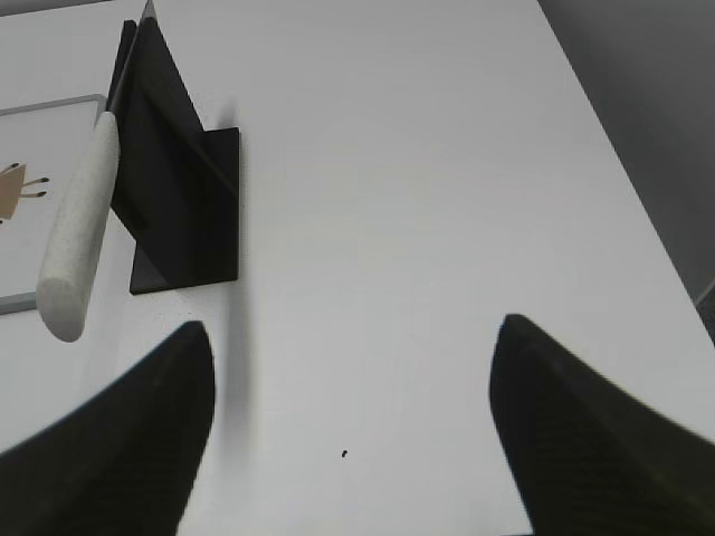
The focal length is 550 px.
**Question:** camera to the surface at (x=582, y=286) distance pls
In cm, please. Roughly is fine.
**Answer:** About 38 cm

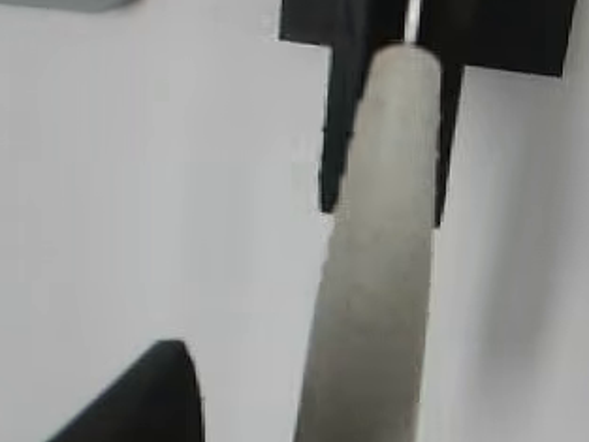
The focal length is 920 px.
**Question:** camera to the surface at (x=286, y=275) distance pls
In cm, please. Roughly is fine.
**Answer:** About 29 cm

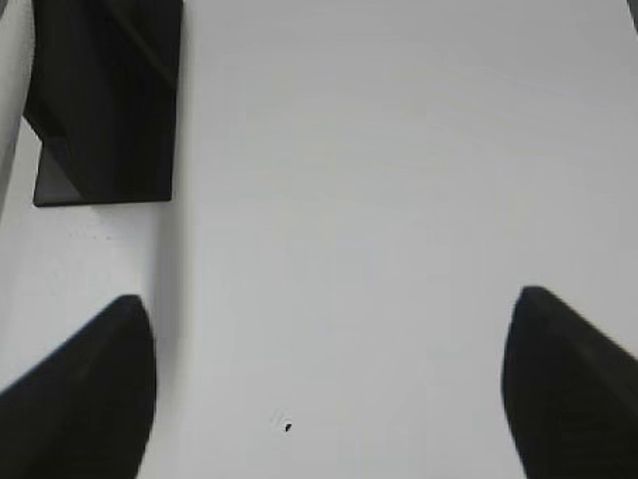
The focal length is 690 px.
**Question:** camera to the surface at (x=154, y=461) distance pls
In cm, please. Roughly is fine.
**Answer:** About 35 cm

